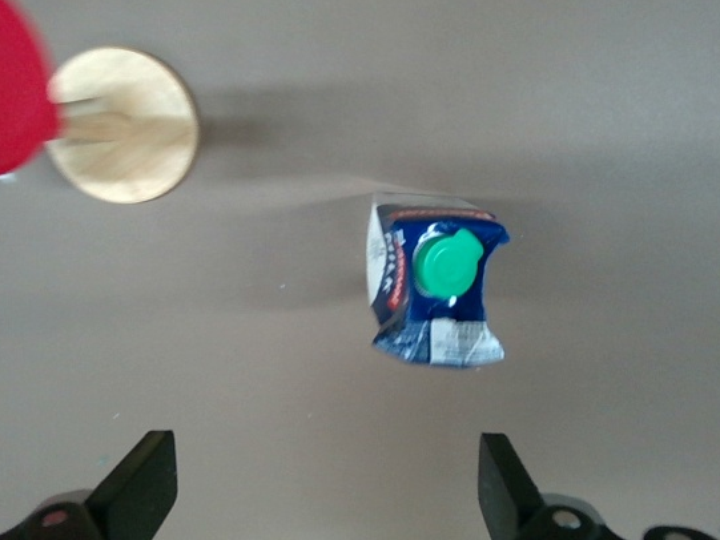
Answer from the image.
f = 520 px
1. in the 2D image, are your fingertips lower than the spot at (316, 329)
Yes.
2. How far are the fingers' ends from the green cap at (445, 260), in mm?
It measures 123 mm.
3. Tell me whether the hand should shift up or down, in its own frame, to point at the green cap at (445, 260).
It's up.
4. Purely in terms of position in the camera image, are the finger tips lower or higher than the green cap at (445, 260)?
The finger tips are lower in the camera image.
